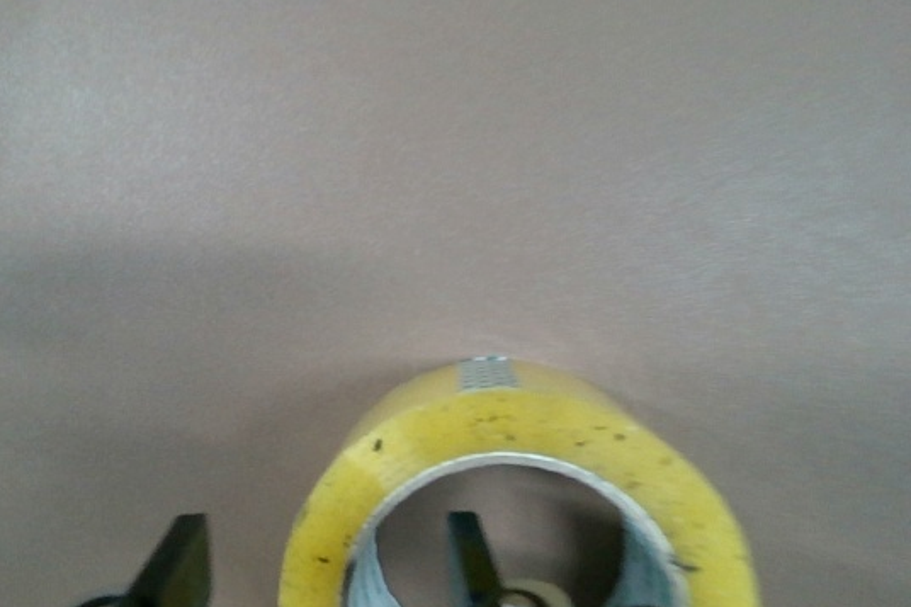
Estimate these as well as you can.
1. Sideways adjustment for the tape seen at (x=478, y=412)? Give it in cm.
3.4 centimetres right to line up with the tape seen at (x=478, y=412).
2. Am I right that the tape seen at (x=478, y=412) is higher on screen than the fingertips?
Yes.
